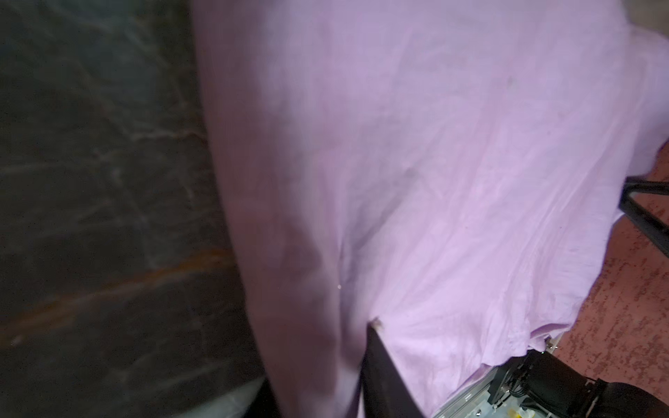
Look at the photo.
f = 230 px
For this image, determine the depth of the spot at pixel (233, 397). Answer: approximately 0.085 m
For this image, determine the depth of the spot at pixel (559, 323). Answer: approximately 0.318 m
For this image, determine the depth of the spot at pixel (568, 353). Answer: approximately 0.552 m
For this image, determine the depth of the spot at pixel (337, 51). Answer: approximately 0.047 m
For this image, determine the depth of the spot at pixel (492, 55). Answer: approximately 0.063 m
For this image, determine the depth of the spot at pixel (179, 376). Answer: approximately 0.071 m
